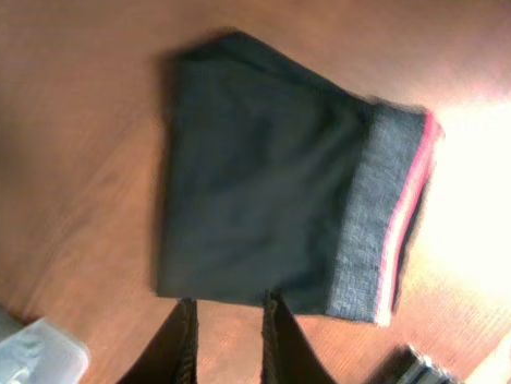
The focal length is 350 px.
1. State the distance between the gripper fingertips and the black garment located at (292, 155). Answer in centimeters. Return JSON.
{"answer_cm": 23}
